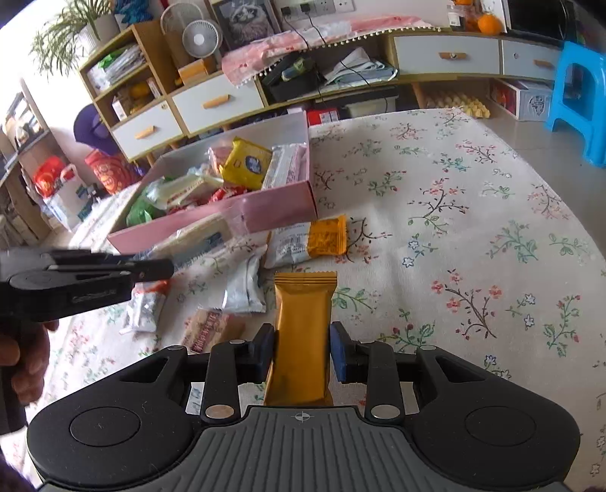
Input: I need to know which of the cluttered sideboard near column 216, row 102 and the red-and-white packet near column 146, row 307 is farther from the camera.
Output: The cluttered sideboard
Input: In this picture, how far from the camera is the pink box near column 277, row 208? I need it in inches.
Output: 9.7 inches
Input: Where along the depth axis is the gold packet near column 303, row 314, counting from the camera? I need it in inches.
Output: 5.2 inches
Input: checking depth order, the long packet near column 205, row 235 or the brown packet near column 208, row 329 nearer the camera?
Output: The brown packet
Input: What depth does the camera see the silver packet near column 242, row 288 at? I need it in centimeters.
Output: 21.3 centimeters
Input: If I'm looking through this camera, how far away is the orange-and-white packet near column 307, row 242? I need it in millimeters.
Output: 224 millimeters
